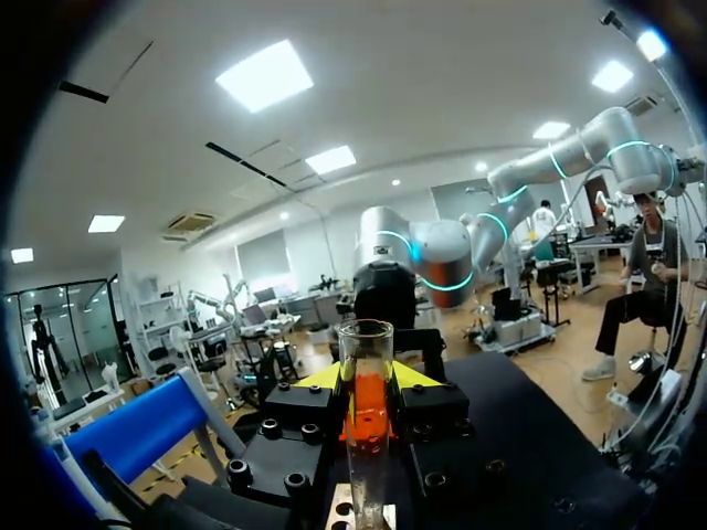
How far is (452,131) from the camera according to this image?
8.772ft

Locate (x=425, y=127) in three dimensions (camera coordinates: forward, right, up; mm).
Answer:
(2507, 783, 1920)

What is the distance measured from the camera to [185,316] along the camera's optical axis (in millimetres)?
3654

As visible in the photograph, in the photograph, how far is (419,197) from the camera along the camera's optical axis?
200.60 inches

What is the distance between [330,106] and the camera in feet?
5.804

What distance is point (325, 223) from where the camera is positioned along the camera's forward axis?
17.645ft

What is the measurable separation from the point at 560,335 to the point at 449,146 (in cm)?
311.2

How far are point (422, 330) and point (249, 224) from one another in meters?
4.860

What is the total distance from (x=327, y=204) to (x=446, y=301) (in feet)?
15.253

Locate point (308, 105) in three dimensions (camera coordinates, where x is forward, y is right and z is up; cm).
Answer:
(166.3, -50.8, 154.9)

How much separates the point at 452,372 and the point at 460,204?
5.165 metres

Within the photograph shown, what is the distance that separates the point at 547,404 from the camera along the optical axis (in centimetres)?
31.1

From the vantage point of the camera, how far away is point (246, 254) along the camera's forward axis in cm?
578.2

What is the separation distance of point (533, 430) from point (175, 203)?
3.838m

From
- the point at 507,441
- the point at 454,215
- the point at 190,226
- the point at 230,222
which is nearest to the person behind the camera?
the point at 507,441

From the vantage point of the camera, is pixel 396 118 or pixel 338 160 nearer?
pixel 396 118

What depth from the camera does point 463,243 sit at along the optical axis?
0.356m

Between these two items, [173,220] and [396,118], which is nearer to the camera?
[396,118]

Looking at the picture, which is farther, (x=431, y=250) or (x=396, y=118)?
(x=396, y=118)

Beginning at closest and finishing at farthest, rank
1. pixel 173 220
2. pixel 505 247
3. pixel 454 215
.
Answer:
pixel 505 247 < pixel 173 220 < pixel 454 215

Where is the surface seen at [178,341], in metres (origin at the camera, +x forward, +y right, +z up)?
(2.047, -2.205, -0.771)

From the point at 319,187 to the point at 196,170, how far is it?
2.122 metres

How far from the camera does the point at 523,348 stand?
71.03 inches
